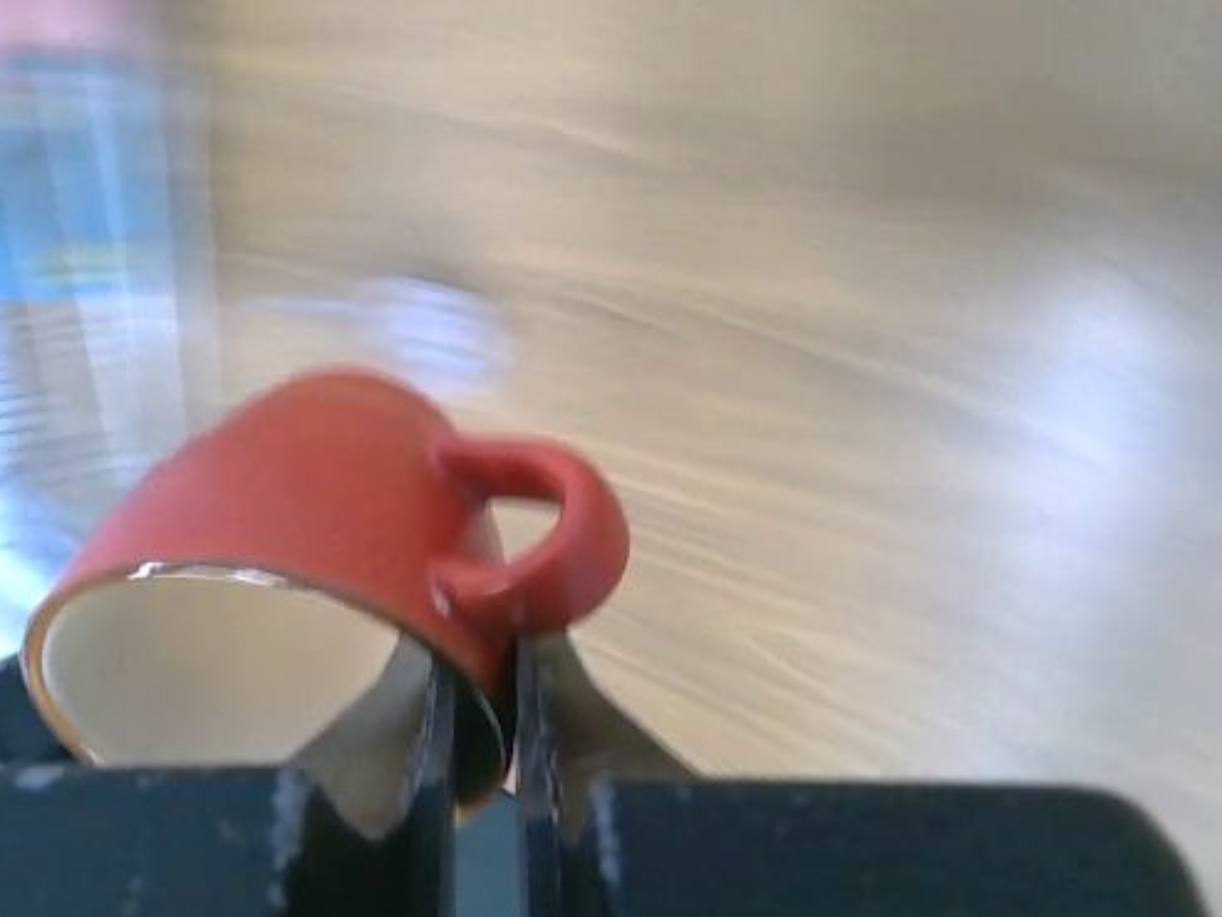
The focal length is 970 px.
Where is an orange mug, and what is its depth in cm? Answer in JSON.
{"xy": [311, 551], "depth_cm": 11.4}
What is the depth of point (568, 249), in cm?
35.8
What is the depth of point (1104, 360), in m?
0.254
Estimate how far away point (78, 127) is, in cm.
42.8
